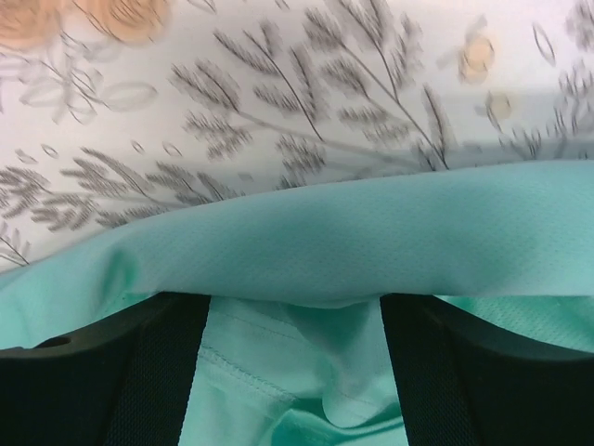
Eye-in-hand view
**Question:** From the tips of the fingers, how far is it to the cloth at [295, 264] (centimeters)?
**Answer:** That's about 3.8cm.

